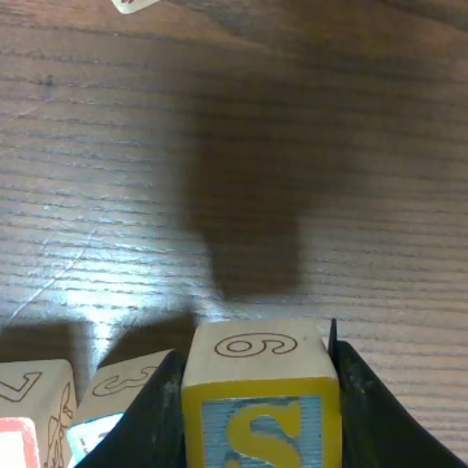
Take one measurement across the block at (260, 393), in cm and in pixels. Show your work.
Physical size ≈ 3.0 cm
Opposite edges: (182, 393), (338, 393)
Size in pixels = 338 - 182 = 156 px
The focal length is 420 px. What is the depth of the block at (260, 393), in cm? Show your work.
Distance = focal length * physical size / size in pixels = 420 * 3.0 / 156 = 8.1 cm
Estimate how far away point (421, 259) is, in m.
0.139
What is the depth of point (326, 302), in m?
0.139
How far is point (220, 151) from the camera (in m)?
0.127
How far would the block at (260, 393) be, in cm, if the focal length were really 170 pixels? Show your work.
Distance = focal length * physical size / size in pixels = 170 * 3.0 / 156 = 3.3 cm
